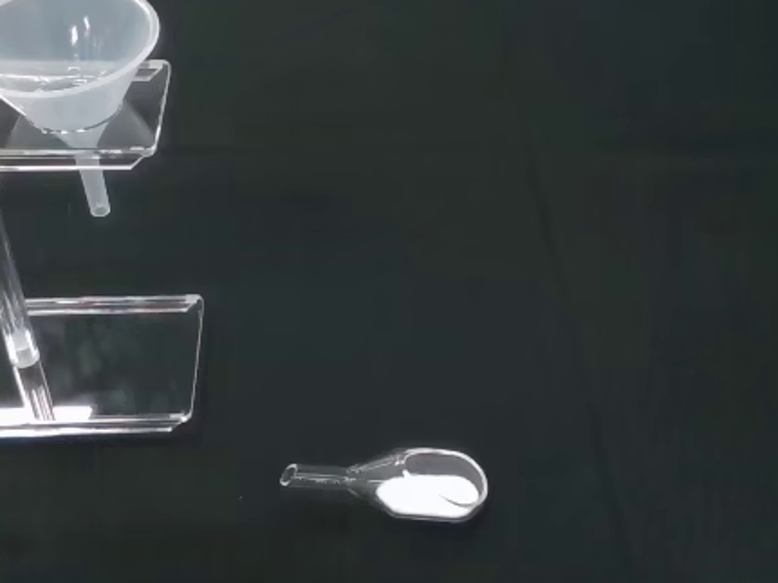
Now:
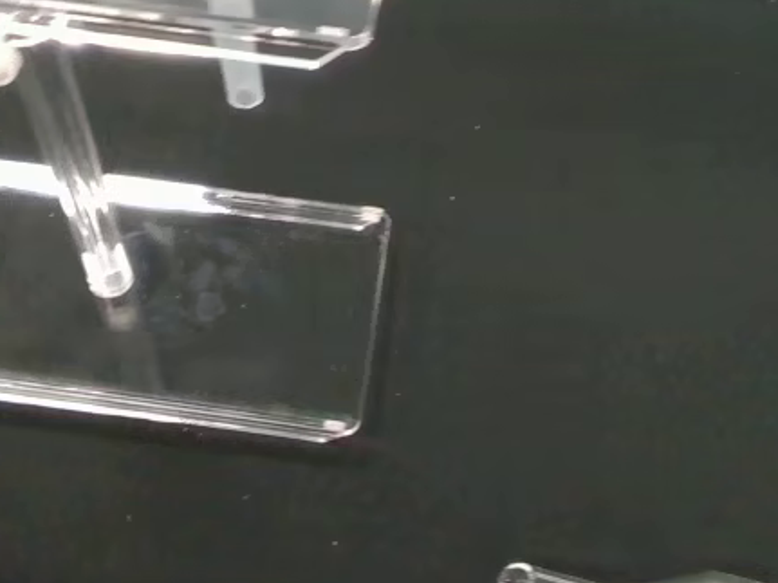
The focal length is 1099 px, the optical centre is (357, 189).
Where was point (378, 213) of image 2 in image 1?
[195, 298]
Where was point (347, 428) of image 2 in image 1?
[183, 416]
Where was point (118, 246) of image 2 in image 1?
[28, 330]
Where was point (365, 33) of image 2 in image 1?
[153, 146]
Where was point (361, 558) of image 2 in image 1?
[198, 487]
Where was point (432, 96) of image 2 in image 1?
[228, 229]
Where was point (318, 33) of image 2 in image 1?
[130, 150]
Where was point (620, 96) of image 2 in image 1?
[348, 216]
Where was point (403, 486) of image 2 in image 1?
[221, 446]
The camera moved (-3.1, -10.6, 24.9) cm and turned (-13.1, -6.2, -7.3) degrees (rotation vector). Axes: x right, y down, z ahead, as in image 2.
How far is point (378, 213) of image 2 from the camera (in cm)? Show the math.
In image 1: (195, 298)
Lens distortion: small
Corrected for the turn = (195, 298) rotated by (13.1, 6.2, 7.3) degrees = (318, 32)
Parallax in y = 32 − 213 = -181 px
Pixels from centre = 32 − 189 = -157 px
Depth = (focal length × move down − pixels from centre × move ahead) / parallax = (1099 × (-10.6) − (-157) × 24.9) / (-181) = (-11649.4 − (-3909.3)) / (-181) = -7740.1 / (-181) = 42.8 cm
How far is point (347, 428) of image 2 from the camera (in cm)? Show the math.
In image 1: (183, 416)
Lens distortion: small
Corrected for the turn = (183, 416) rotated by (13.1, 6.2, 7.3) degrees = (295, 145)
Parallax in y = 145 − 428 = -283 px
Pixels from centre = 145 − 189 = -44 px
Depth = (focal length × move down − pixels from centre × move ahead) / parallax = (1099 × (-10.6) − (-44) × 24.9) / (-283) = (-11649.4 − (-1095.6)) / (-283) = -10553.8 / (-283) = 37.3 cm
